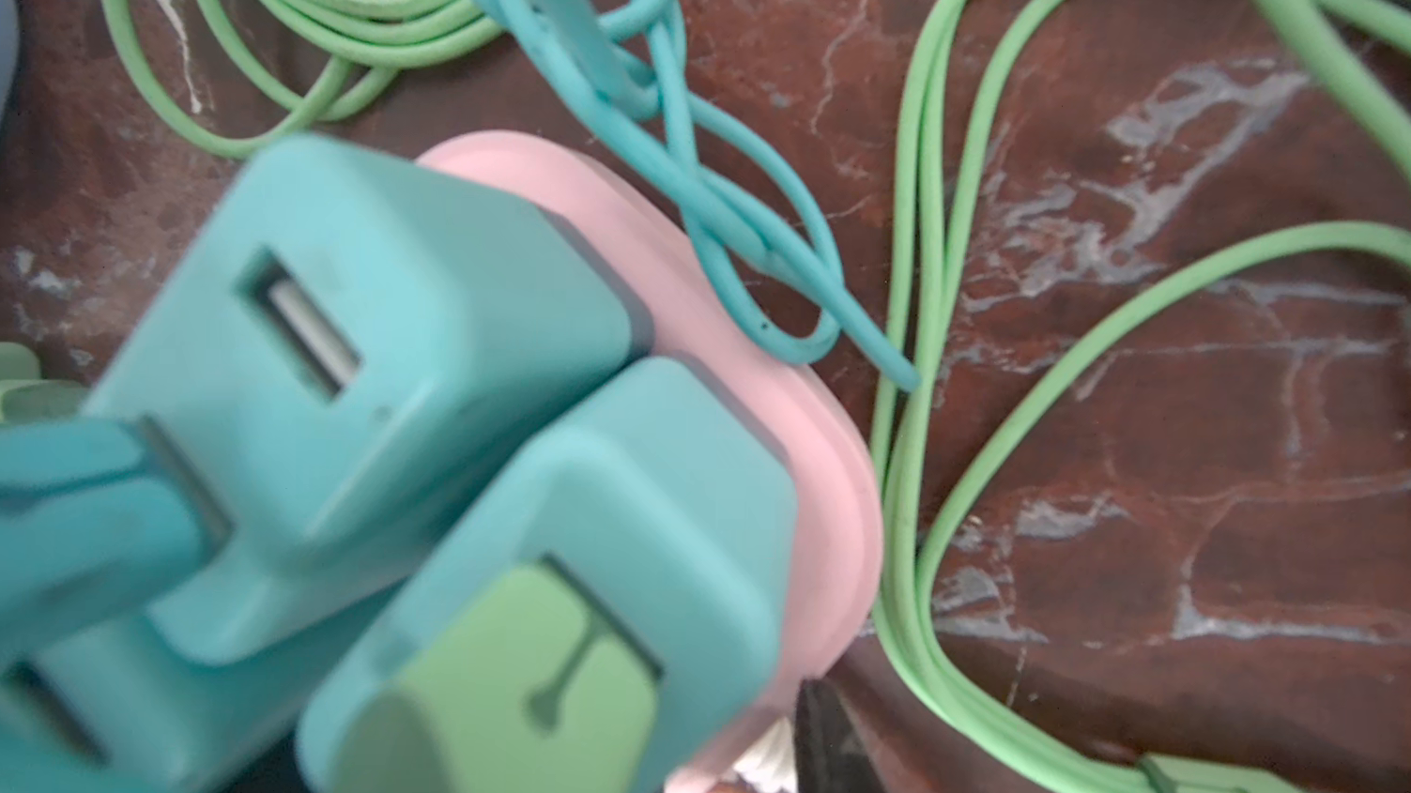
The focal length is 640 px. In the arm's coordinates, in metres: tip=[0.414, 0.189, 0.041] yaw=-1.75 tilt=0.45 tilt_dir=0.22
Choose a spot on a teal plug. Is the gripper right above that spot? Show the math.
Teal plug: pixel (380, 320)
Spot straight below the gripper: (746, 605)
Gap right in the image ≈ -0.017 m
Gap up in the image ≈ 0.055 m
Image right, in the arm's axes = (cos(yaw), sin(yaw)) = (cos(-1.75), sin(-1.75)) = (-0.178, -0.984)
Image up, in the arm's axes = (-sin(yaw), cos(yaw)) = (0.984, -0.178)
Move = gap right * image right + gap up * image up = -0.017 * (-0.178, -0.984) + 0.055 * (0.984, -0.178) = (0.057, 0.007) m
Target = tip + move = (0.414, 0.189) + (0.057, 0.007) = (0.471, 0.196) m
Length of the move = sqrt(0.057^2 + 0.007^2) = 0.057 m
Lined up (within 0.02 m)? 0.057 >= 0.02, so no
